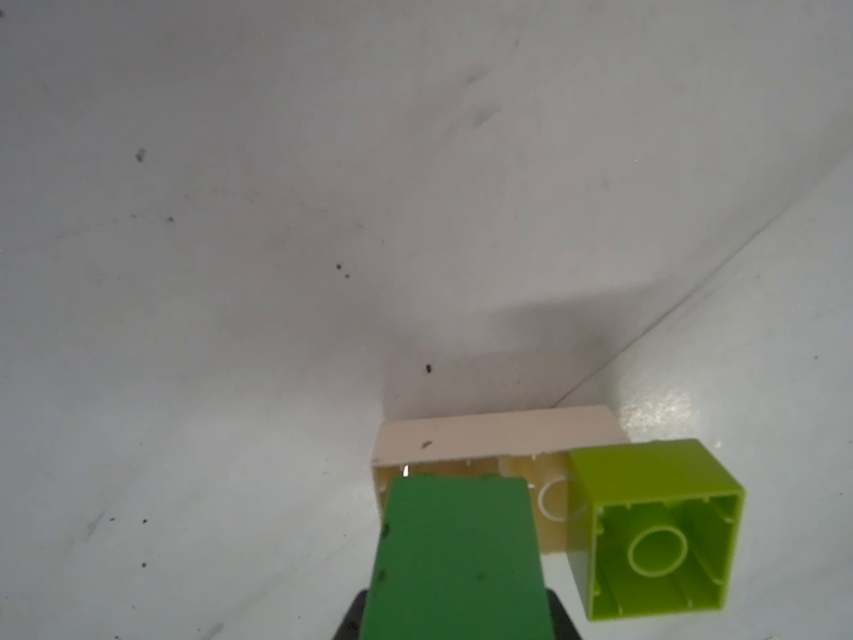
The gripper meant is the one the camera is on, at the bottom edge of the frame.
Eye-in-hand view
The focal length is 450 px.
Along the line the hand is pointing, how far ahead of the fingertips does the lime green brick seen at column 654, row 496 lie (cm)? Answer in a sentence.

Moving straight along its axis, the tool tip reaches the level of the lime green brick seen at column 654, row 496 after 1.0 cm.

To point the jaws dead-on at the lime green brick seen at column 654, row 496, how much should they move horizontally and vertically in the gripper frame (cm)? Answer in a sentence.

To line the gripper up with the lime green brick seen at column 654, row 496 in its own frame, it should move 4.1 cm to the right and 2.2 cm up.

